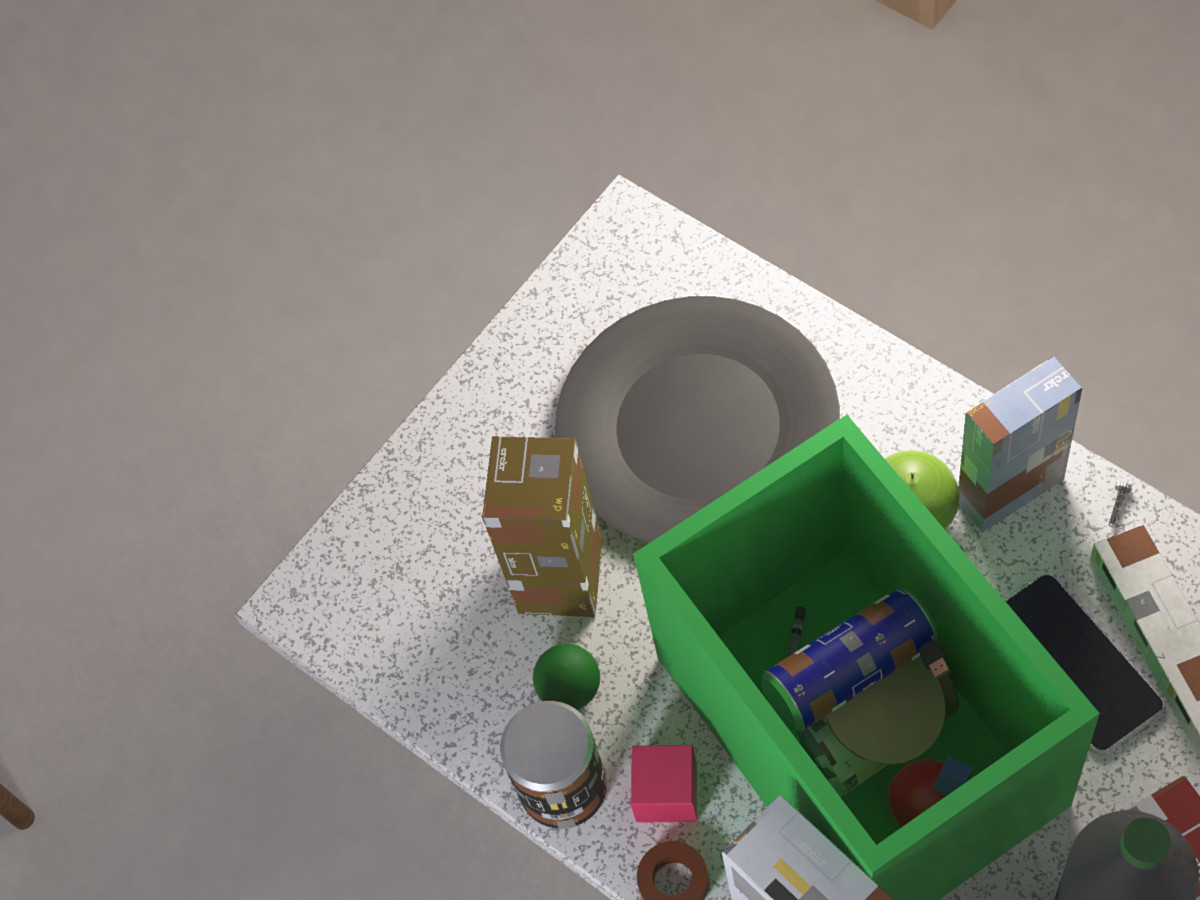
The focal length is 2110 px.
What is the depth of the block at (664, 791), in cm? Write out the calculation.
Real size ≈ 6.2 cm
Edge pixels: (664, 745), (664, 821)
Size in the image = 821 − 745 = 76 px
Distance = focal length × real size / size in the image = 2110 × 6.2 / 76 = 172.1 cm
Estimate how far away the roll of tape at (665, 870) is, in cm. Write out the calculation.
Real size ≈ 5.6 cm
Edge pixels: (637, 870), (707, 870)
Size in the image = 707 − 637 = 70 px
Distance = focal length × real size / size in the image = 2110 × 5.6 / 70 = 168.8 cm
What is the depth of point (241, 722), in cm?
263.6
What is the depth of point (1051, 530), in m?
1.803
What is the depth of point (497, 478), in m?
1.658
